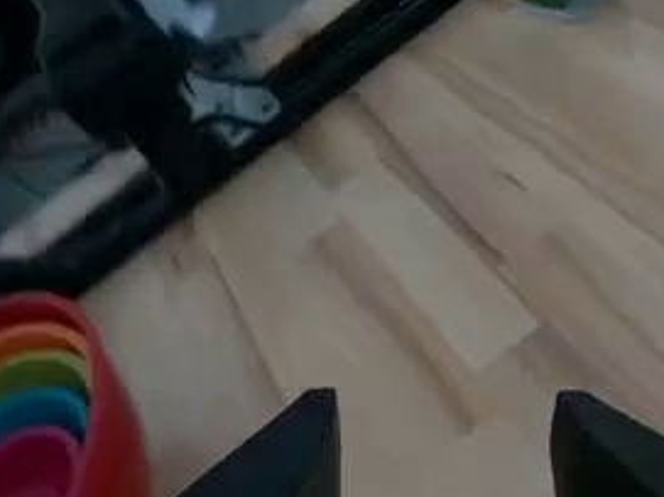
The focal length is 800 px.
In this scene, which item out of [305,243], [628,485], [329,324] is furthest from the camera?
[305,243]

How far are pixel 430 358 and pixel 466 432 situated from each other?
2.10 inches

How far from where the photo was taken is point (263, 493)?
73mm

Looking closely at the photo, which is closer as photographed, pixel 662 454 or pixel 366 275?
pixel 662 454

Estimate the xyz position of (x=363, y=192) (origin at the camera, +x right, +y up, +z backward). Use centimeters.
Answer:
(2.3, 3.8, -54.9)

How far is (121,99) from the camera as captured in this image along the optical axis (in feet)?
1.88

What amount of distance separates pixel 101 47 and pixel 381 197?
220 mm

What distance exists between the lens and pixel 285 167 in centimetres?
62.0

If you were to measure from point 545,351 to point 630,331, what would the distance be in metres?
0.04

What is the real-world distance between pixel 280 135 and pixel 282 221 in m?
0.10

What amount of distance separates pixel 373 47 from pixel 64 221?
0.31 m

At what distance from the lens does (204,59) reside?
0.75m

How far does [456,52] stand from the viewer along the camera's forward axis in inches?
23.67

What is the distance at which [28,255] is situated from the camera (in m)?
0.71

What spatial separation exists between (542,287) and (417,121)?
0.650ft

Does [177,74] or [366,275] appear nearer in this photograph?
[366,275]

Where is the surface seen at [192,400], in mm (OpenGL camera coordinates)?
(-88, -96, -501)

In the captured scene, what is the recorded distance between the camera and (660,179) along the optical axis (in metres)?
0.42

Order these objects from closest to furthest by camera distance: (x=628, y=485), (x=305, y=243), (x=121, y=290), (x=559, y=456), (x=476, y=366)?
(x=628, y=485) < (x=559, y=456) < (x=476, y=366) < (x=305, y=243) < (x=121, y=290)

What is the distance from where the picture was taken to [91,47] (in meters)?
0.56

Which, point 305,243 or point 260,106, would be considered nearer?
point 305,243

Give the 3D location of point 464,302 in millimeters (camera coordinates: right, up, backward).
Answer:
(74, -30, -437)

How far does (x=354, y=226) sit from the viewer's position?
530 millimetres
